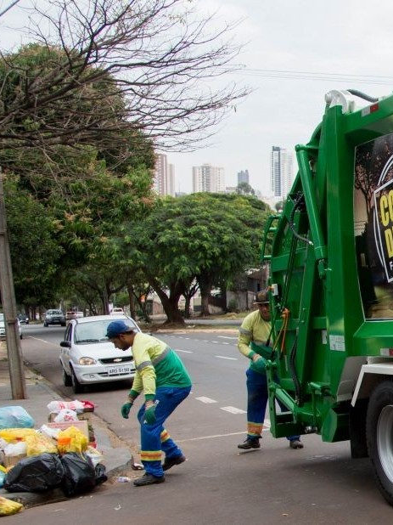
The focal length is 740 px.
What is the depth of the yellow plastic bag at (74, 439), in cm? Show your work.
Opposite edges: (56, 439), (88, 439)
True span ≈ 30.2 cm
Span in the image = 88 - 56 = 32 px
Distance from the camera = focal length * true span / span in the image = 740 * 30.2 / 32 = 698.4 cm
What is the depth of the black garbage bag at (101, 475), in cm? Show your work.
Opposite edges: (99, 462), (101, 484)
True span ≈ 20.8 cm
Span in the image = sqrt((101 - 99)^2 + (484 - 462)^2) = 22 px
Distance from the camera = focal length * true span / span in the image = 740 * 20.8 / 22 = 699.6 cm
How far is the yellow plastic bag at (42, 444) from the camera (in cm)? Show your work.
Opposite edges: (25, 444), (55, 444)
True span ≈ 29.1 cm
Span in the image = 55 - 25 = 30 px
Distance from the camera = focal length * true span / span in the image = 740 * 29.1 / 30 = 717.8 cm
